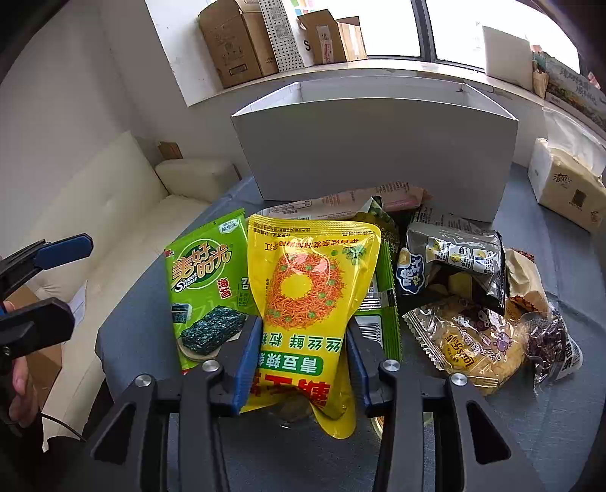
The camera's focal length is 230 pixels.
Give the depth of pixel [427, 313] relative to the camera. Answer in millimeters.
Roughly 138 millimeters.
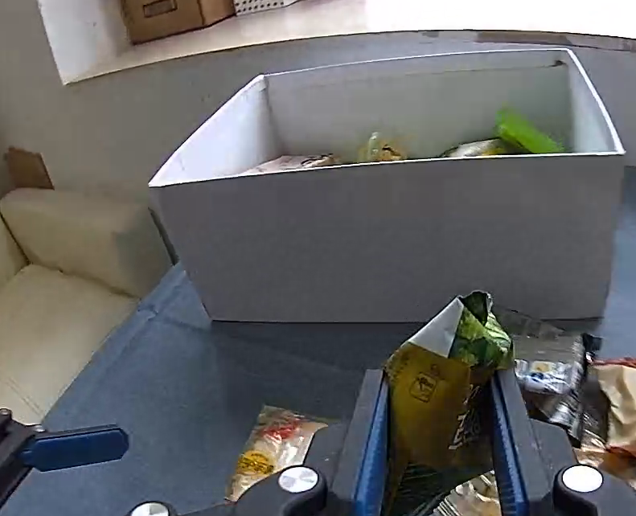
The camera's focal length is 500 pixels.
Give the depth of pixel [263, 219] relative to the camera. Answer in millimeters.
Roughly 298 millimeters.
